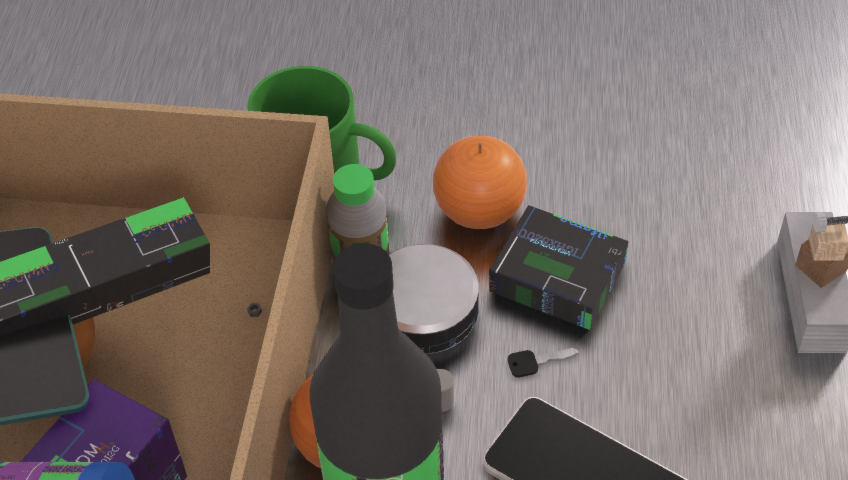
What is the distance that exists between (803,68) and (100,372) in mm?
662

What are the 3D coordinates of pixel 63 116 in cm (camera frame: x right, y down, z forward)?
(-27.7, -9.5, 102.8)

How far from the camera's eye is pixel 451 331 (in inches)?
39.01

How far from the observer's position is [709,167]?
1121mm

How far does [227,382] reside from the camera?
0.99 meters

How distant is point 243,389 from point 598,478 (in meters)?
0.27

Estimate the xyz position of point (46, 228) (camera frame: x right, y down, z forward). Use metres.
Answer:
(-0.309, -0.009, 1.094)

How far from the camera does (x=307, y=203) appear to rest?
0.95 m

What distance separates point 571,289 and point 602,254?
4.2 cm

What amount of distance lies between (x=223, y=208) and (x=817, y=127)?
0.51 meters

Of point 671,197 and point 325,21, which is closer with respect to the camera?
point 671,197

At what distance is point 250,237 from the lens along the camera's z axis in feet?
3.55

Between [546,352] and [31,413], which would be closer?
[31,413]

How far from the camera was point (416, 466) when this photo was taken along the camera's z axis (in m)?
0.78

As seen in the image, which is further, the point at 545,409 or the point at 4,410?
the point at 545,409

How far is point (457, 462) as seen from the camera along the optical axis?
3.113ft

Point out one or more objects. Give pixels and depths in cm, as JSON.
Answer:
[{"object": "bolt", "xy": [824, 222], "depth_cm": 95.4}, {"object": "bottle", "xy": [375, 383], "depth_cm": 72.6}]

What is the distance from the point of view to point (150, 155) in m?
1.05
